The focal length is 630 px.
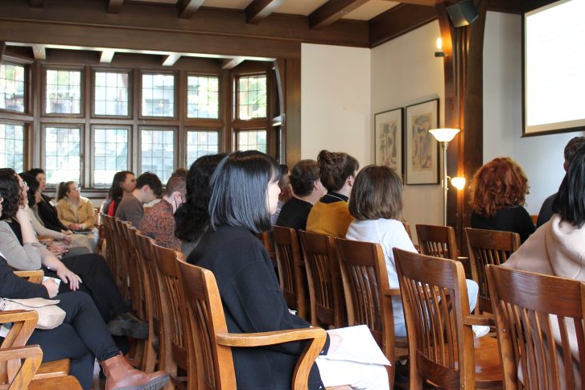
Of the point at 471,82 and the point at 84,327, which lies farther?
the point at 471,82

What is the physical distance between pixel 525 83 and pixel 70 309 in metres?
5.13

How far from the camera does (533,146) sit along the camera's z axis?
6920 millimetres

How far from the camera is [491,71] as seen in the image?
6.78m

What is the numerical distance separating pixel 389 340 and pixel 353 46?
6.64 metres

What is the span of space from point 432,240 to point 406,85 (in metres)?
4.42

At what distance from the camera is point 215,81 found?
416 inches

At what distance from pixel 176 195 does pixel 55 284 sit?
1079mm

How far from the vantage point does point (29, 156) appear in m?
9.78

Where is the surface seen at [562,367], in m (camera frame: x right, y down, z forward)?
(0.75, 0.48, 1.74)

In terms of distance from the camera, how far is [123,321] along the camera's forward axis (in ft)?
11.7

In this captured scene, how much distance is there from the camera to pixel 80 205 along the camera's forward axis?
779cm

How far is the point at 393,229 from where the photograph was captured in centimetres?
293

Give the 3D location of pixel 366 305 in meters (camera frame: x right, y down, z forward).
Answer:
(0.34, 0.50, 2.86)

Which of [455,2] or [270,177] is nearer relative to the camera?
[270,177]

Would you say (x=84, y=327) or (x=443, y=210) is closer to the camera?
(x=84, y=327)

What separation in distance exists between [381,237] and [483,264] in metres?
0.79

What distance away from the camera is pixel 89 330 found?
278cm

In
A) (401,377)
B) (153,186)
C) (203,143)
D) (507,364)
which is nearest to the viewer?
(507,364)

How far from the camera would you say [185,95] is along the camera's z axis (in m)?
10.4

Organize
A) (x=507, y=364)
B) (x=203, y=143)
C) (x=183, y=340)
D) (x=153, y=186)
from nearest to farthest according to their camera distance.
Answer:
(x=507, y=364), (x=183, y=340), (x=153, y=186), (x=203, y=143)

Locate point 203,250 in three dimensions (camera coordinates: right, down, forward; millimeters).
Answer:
(-267, 167, 1901)

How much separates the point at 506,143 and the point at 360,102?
8.07 feet
